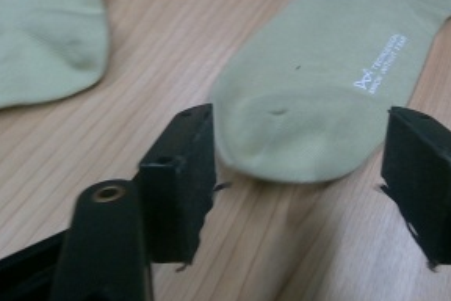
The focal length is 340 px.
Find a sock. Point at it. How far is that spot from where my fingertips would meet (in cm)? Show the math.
Where the fingertips would meet: at (298, 143), depth ≈ 11.4 cm
Sock: at (312, 82), depth ≈ 15.6 cm
Forward = object depth − fingertip depth = 15.6 − 11.4 = 4.2 cm
Right of the fingertips ≈ 1.0 cm
Down from the fingertips ≈ -2.5 cm
Distance = √(forward² + right² + down²) = √(4.2² + 1.0² + (-2.5)²) = 5.0 cm
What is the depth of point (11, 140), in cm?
13.5
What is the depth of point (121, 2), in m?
0.179
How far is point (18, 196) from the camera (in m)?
0.124
